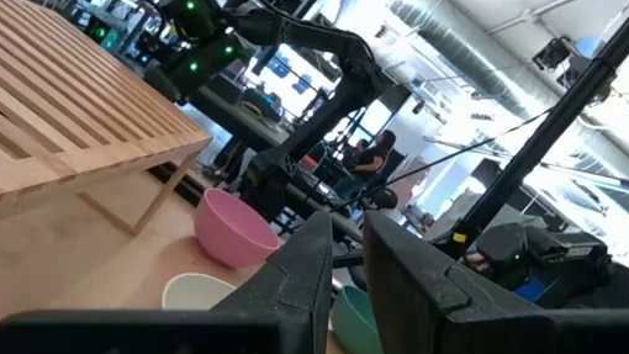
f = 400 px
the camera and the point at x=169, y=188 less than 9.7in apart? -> No
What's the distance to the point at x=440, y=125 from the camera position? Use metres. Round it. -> 4.98m
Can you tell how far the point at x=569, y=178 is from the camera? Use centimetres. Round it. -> 454cm
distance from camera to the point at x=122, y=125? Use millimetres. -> 315mm
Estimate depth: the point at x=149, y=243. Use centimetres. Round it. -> 53cm
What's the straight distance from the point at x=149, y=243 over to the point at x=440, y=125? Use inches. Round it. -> 191in
